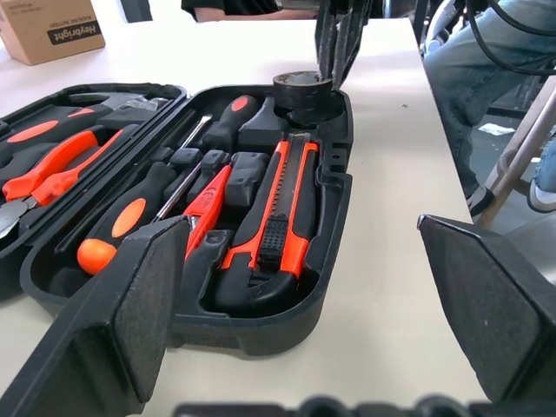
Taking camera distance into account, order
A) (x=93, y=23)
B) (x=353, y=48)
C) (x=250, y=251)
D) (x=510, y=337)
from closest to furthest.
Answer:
(x=510, y=337) → (x=250, y=251) → (x=353, y=48) → (x=93, y=23)

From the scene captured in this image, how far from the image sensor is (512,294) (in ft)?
0.21

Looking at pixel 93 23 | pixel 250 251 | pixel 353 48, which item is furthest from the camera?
pixel 93 23

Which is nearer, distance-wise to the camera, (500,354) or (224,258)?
(500,354)

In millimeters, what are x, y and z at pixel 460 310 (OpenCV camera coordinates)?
(44, 24, 81)

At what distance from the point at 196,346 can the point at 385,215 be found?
0.13m

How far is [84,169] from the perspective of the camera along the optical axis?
0.22 meters

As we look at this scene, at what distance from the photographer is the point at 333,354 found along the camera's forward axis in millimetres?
138

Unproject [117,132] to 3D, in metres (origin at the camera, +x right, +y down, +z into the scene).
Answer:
(-0.129, -0.063, 0.278)

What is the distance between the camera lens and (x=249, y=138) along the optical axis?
255 mm

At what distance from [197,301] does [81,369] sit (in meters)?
0.08

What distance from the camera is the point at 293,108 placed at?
263 mm

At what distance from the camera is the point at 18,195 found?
203 millimetres

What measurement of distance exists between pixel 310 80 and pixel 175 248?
0.21 meters

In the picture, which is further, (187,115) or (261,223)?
(187,115)

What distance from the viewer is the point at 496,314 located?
68 millimetres

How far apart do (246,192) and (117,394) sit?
5.63 inches

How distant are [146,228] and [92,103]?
0.31 metres

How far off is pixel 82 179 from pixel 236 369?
0.483 feet

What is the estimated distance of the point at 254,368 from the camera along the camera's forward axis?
13.7cm

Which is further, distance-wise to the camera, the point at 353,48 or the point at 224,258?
the point at 353,48

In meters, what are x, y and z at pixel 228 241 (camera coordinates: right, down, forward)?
(-0.023, 0.016, 0.168)

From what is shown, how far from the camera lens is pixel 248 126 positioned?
26.0cm
